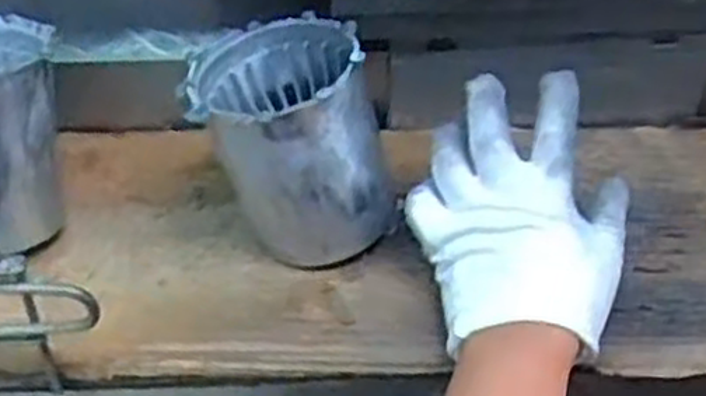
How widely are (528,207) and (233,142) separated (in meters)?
0.158

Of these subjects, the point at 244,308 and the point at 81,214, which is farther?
the point at 81,214

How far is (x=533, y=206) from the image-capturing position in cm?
51.8

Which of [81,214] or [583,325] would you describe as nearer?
[583,325]

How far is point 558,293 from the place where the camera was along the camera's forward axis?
50.0cm

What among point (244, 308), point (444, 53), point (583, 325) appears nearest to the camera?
point (583, 325)

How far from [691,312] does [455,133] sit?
16.2 centimetres

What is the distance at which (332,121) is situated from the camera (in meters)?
0.512

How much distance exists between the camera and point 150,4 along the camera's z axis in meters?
0.703

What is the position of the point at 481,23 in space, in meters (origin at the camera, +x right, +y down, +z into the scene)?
(0.079, -0.107, 0.605)

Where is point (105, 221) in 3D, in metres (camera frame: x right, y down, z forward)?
(-0.152, 0.014, 0.616)

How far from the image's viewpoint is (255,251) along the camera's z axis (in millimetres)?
575

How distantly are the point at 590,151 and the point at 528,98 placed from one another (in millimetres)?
53

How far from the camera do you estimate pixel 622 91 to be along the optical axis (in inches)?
25.94

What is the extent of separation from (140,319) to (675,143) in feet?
1.153

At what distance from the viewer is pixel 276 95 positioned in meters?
0.593

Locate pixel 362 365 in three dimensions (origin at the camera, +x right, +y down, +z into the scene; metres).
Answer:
(0.005, 0.089, 0.531)

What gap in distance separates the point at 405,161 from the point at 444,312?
156 mm

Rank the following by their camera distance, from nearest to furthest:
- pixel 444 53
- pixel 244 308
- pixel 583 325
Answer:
pixel 583 325 → pixel 244 308 → pixel 444 53

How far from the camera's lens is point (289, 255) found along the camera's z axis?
0.571 meters

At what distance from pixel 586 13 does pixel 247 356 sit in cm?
29.0

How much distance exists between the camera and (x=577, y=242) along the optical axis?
0.513 m
